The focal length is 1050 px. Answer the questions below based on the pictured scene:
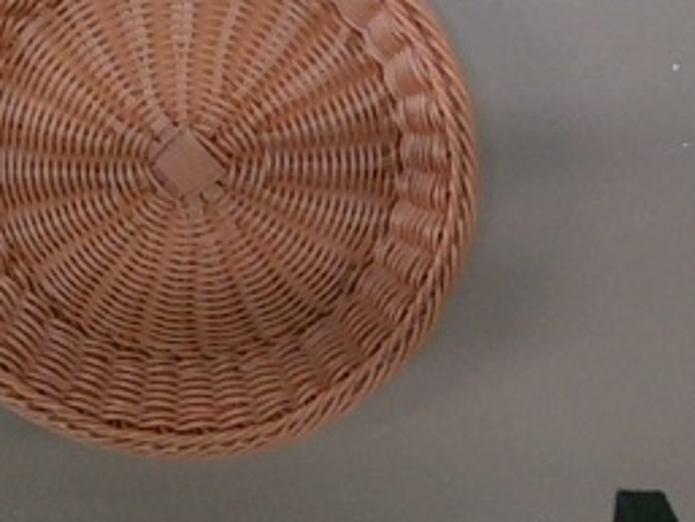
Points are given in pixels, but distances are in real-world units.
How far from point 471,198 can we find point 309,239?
0.315 ft

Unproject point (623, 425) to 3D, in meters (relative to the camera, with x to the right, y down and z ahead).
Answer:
(0.158, 0.093, 0.604)

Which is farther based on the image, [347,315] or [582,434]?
[582,434]

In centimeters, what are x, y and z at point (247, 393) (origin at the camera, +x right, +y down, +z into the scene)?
(-5.2, 6.8, 55.8)

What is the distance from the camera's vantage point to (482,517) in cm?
62.2

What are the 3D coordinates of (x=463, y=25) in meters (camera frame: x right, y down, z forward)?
(0.061, -0.123, 0.536)

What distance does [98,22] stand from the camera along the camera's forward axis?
52.7 cm

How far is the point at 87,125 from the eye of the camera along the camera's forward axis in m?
0.542

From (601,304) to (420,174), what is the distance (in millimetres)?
135

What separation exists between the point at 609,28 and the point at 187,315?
0.885 feet

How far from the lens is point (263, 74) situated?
532 mm

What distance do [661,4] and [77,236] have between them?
0.329m

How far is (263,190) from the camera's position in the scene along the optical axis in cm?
54.8

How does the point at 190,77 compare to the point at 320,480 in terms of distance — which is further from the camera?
the point at 320,480

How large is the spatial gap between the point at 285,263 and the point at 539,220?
13.9 centimetres

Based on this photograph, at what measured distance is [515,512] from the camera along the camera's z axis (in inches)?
24.47

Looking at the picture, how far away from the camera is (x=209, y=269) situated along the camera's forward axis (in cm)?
56.1

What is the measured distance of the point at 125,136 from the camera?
1.778ft

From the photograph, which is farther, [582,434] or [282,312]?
[582,434]

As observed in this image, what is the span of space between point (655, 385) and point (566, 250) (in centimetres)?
9.7

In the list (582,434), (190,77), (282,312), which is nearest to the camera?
(190,77)

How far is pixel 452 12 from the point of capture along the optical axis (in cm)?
53.4

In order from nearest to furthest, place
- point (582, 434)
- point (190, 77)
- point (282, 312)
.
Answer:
point (190, 77)
point (282, 312)
point (582, 434)
